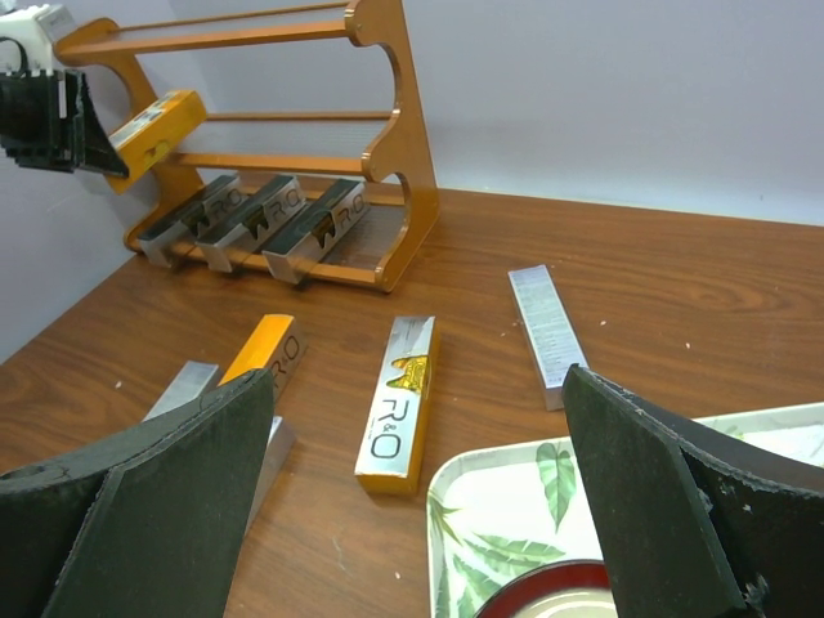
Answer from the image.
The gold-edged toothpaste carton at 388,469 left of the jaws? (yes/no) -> Yes
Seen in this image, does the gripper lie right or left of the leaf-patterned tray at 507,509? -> left
